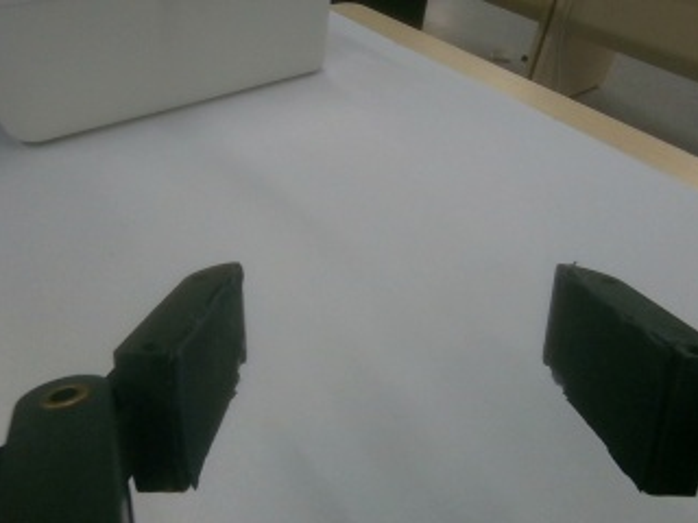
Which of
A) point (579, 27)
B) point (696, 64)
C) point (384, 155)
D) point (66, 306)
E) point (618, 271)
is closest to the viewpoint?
point (66, 306)

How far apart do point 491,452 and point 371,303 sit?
0.09 metres

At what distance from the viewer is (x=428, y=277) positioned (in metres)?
0.26

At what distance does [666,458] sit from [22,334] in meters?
0.25

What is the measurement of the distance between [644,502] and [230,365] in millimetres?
180

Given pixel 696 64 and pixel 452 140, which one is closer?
pixel 452 140

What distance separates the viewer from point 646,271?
274 millimetres

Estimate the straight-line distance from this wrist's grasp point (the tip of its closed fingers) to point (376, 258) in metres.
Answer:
0.16

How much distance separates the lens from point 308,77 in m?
0.43

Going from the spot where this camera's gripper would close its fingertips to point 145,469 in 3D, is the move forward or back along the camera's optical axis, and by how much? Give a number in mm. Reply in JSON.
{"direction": "back", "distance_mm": 44}

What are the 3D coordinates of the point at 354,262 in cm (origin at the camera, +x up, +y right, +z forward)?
(-0.1, 0.3, 26.7)

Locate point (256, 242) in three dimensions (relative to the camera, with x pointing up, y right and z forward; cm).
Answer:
(1.1, -5.3, 27.4)

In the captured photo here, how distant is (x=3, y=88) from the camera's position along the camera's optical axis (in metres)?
0.30

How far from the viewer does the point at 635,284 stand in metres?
0.27

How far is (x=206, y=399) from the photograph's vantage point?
0.245ft

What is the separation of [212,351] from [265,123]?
0.32 metres

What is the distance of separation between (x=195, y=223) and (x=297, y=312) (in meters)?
0.09

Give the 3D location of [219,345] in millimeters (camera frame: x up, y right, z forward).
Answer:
(-14, -22, 81)

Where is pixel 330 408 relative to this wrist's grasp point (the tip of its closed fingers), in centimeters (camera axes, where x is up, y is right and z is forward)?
(-5.7, -1.7, 9.1)

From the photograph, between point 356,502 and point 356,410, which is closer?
point 356,502

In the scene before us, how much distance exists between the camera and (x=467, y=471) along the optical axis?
187 millimetres

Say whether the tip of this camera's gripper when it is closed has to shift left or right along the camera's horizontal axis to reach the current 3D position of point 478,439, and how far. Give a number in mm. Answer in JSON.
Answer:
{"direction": "right", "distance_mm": 44}

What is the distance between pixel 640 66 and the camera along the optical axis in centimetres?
228.0

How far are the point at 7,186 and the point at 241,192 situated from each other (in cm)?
14.4

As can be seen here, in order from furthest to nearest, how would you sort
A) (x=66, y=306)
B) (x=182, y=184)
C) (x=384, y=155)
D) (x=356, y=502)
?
(x=384, y=155) → (x=182, y=184) → (x=66, y=306) → (x=356, y=502)

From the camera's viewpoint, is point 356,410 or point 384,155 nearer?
point 356,410

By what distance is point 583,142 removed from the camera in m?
0.38
